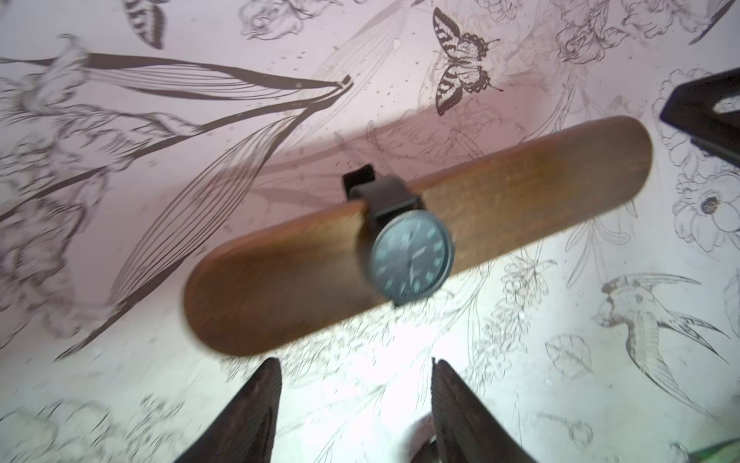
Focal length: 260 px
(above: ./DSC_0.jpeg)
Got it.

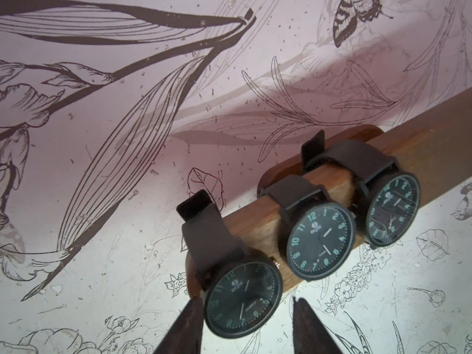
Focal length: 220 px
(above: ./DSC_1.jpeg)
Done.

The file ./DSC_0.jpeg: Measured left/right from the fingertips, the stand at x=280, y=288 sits 3.4cm left.
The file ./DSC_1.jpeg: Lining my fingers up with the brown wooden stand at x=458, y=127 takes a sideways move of 12.3cm right.
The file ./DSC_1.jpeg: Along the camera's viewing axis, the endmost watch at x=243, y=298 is 10.1cm out.
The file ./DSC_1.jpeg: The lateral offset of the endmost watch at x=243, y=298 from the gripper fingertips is 0.3cm left.
